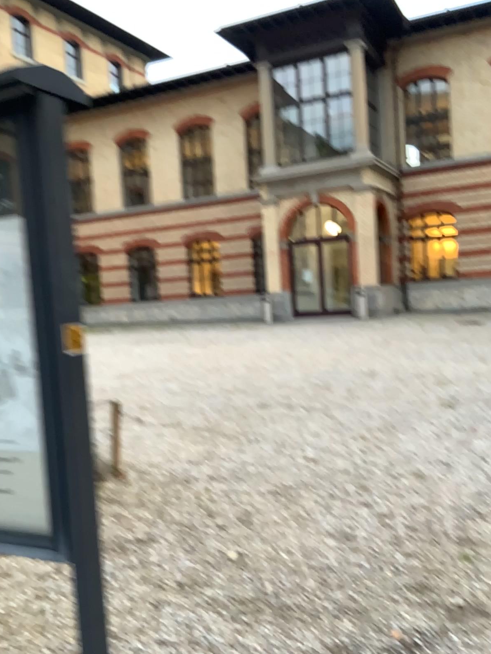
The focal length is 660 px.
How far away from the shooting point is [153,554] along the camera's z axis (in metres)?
3.59

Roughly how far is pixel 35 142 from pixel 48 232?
212mm

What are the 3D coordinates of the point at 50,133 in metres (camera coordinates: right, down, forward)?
(-0.46, -0.46, 1.58)

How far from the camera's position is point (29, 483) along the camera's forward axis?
5.47 feet

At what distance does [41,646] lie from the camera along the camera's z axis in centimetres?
272

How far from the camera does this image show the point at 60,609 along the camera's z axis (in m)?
3.03

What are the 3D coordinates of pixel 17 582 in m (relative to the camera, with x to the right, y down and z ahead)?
(-1.16, 1.30, 3.33)

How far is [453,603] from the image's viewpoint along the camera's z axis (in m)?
3.00

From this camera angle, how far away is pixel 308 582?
3237 millimetres

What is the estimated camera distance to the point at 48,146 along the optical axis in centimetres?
157

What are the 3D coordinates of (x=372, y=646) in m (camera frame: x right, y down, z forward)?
(0.51, 1.29, 2.68)

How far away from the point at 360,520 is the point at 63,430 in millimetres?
2822

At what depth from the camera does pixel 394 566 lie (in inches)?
133

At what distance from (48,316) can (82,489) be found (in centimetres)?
42

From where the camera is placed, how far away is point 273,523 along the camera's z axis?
3.98 m
